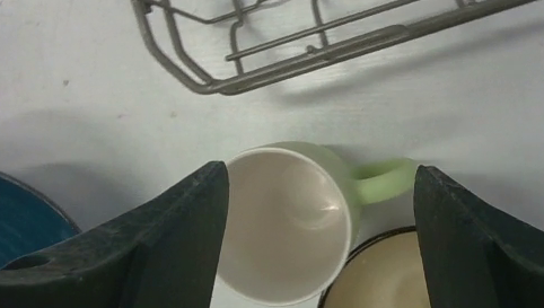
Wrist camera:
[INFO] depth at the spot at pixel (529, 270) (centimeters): 6.7
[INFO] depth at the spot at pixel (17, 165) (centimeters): 41.7
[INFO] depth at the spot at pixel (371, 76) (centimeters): 32.7
